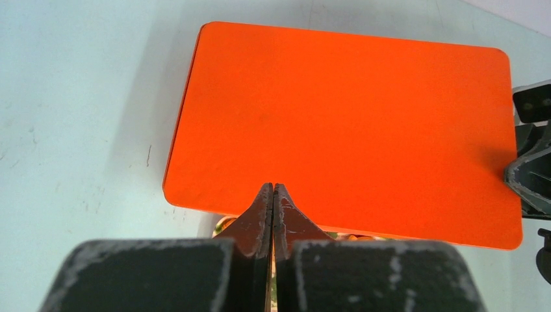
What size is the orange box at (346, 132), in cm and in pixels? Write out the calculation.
Actual span ≈ 31.6 cm
Opposite edges: (180, 115), (515, 150)
Span in pixels = √((515 - 180)² + (150 - 115)²) = 337 px
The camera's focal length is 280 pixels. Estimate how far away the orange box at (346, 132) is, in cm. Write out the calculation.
Depth = focal length × actual span / span in pixels = 280 × 31.6 / 337 = 26.3 cm
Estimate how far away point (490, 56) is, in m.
0.280
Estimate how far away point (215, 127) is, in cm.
26.5
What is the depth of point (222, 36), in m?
0.293
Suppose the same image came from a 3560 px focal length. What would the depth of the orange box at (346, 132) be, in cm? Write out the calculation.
Depth = focal length × actual span / span in pixels = 3560 × 31.6 / 337 = 333.8 cm
